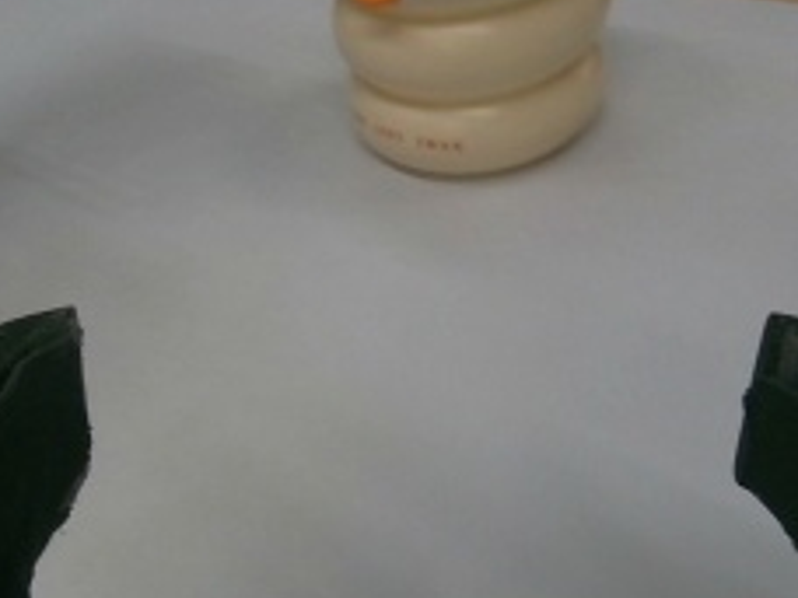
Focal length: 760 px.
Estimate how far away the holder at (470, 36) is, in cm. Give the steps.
True span ≈ 9.4 cm
Edges: (334, 33), (600, 33)
Apparent span = 600 − 334 = 266 px
Depth = focal length × true span ÷ apparent span = 760 × 9.4 ÷ 266 = 26.9 cm
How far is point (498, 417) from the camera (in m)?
0.215
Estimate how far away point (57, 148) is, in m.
0.372
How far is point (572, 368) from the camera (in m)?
0.221
